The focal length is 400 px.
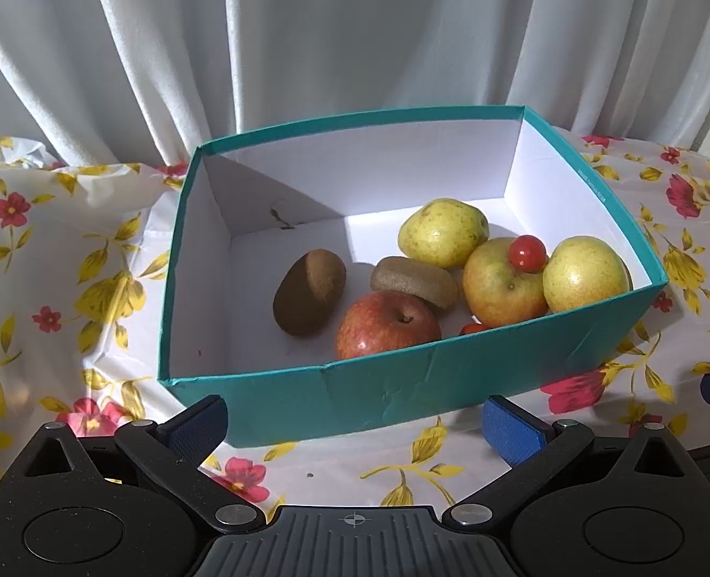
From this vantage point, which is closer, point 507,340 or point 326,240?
point 507,340

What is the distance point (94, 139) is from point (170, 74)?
5.60 inches

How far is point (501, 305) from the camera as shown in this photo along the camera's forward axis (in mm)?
257

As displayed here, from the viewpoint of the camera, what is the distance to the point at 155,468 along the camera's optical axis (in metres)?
0.071

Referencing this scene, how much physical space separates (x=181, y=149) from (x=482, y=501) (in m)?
0.475

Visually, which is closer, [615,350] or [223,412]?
[223,412]

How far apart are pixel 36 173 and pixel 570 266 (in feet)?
1.558

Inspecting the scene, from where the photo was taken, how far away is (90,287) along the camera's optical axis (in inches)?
13.04

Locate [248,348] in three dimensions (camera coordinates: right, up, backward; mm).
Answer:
(-81, -45, -296)

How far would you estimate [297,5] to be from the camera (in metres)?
0.319

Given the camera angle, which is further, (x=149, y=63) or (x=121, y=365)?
(x=149, y=63)

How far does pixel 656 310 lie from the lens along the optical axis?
296mm

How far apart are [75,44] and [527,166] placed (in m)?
0.501

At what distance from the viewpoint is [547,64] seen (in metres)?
0.399

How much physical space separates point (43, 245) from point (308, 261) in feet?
0.906

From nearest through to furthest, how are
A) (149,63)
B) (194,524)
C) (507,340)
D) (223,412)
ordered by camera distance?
(194,524), (223,412), (507,340), (149,63)

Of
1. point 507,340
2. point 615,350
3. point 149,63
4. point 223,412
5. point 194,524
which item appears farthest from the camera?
point 149,63

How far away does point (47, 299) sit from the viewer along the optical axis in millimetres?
302

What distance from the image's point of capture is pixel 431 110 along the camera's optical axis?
0.301 meters

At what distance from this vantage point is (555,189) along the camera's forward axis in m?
0.297

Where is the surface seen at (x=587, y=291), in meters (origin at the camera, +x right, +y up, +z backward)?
(0.137, -0.001, -0.208)

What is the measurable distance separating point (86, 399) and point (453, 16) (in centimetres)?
52.5

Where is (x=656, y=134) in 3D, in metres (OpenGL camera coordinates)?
(0.518, 0.269, -0.505)
